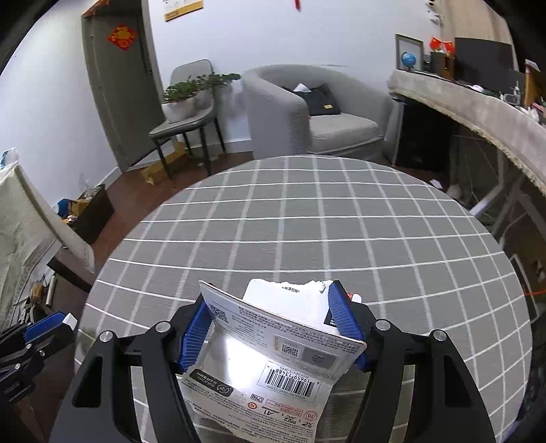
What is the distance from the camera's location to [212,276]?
17.1 centimetres

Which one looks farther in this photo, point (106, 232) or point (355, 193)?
point (106, 232)

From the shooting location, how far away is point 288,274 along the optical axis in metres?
0.166

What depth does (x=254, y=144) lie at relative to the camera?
1.103 meters

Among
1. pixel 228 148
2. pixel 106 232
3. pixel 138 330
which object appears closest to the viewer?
pixel 138 330

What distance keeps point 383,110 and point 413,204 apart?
0.976 meters

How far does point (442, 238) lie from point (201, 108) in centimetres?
148.2

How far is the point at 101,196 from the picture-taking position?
1.115 meters

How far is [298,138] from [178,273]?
2.362 feet

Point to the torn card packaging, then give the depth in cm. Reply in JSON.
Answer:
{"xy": [273, 344], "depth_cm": 8.6}

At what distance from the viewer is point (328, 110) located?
1035 mm

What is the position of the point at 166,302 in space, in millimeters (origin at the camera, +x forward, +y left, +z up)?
(154, 91, -61)

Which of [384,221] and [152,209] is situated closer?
[384,221]

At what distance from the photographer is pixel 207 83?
104.3 centimetres

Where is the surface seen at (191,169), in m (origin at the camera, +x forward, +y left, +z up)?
(1.513, 0.641, 0.473)

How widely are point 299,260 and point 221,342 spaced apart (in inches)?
3.78

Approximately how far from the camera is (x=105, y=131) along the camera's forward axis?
147.2 centimetres

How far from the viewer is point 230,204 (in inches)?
9.45
